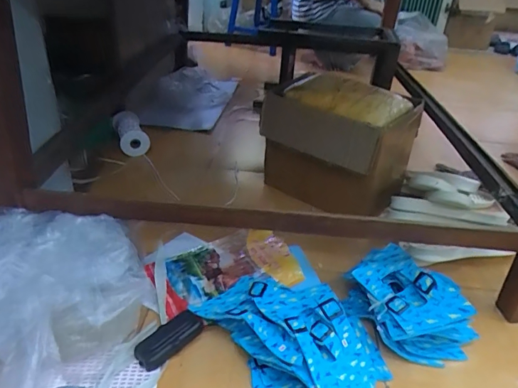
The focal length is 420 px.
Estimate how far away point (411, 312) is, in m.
0.669
